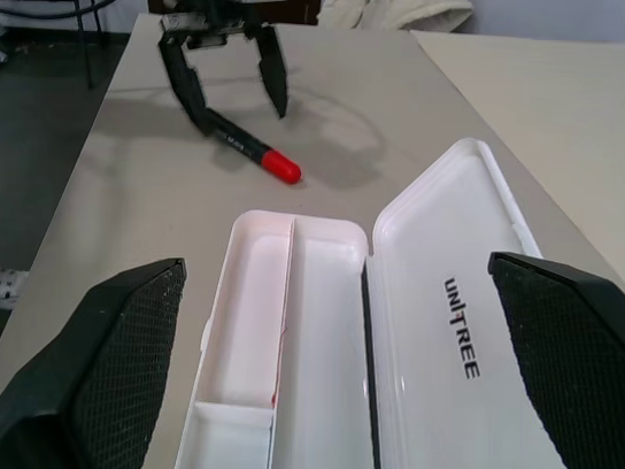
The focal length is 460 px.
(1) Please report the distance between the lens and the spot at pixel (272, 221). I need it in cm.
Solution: 30
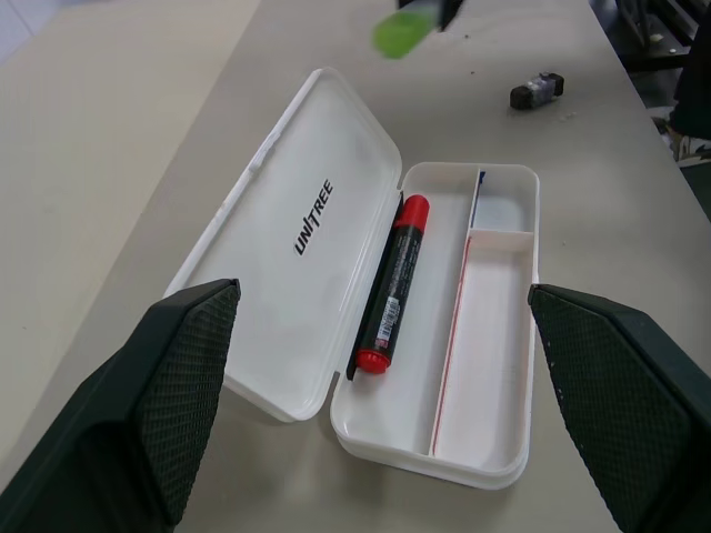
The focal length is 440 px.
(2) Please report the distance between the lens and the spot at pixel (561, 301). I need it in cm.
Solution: 9
